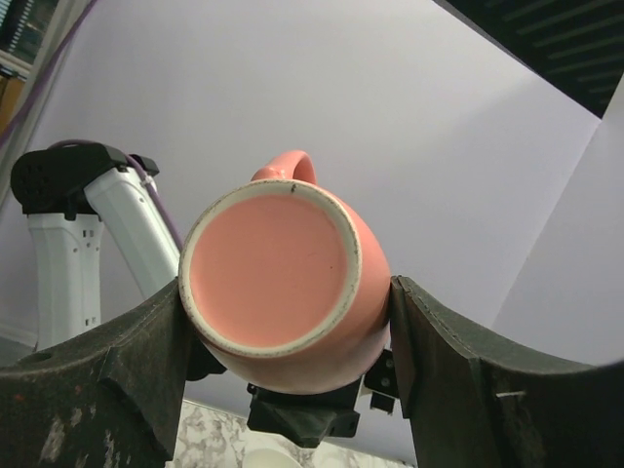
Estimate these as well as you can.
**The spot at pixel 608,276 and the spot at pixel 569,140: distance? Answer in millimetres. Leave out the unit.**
339

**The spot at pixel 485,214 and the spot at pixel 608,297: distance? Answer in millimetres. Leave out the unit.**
284

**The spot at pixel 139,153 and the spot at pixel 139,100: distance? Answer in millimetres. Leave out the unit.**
91

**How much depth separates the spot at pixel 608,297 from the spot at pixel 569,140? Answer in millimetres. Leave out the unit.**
167

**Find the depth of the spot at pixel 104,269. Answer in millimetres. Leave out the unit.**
715

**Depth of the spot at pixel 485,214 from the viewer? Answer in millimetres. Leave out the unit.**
871

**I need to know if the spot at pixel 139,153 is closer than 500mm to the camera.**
no

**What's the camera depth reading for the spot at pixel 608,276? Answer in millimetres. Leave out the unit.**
736

